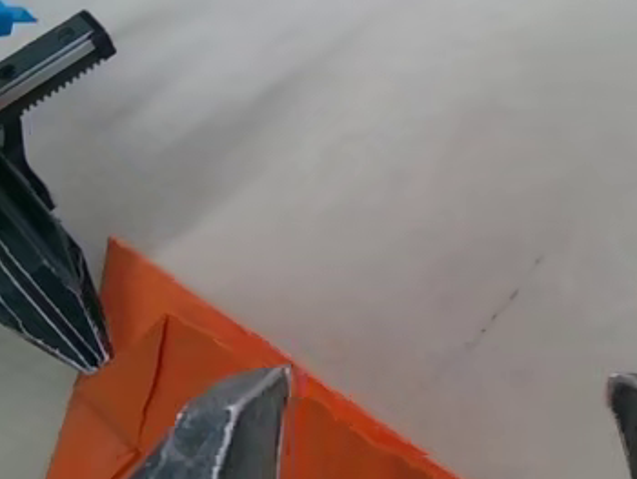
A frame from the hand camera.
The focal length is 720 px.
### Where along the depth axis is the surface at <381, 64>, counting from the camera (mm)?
around 257 mm

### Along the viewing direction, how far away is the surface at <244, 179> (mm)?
around 243 mm

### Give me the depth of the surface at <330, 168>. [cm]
around 23.0 cm

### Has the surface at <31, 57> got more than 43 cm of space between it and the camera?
nope

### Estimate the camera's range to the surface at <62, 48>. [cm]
around 20.7 cm

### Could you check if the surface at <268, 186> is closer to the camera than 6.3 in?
nope

